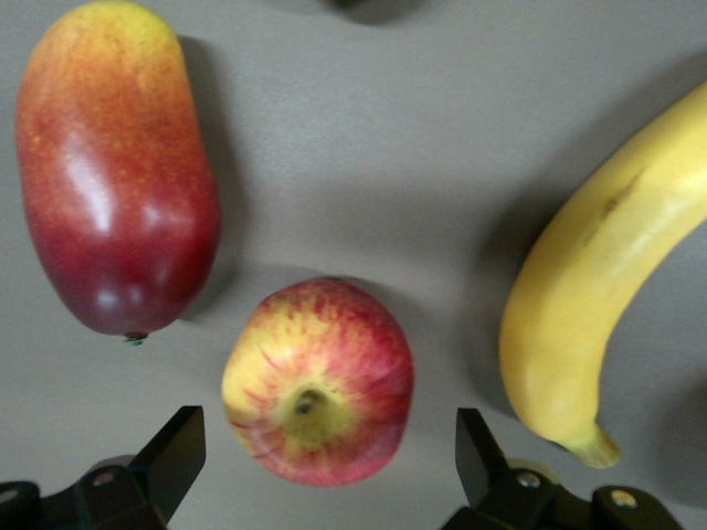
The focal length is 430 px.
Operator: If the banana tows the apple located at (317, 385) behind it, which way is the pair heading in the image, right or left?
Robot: Right.
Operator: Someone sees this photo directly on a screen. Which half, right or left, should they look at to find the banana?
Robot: Right.
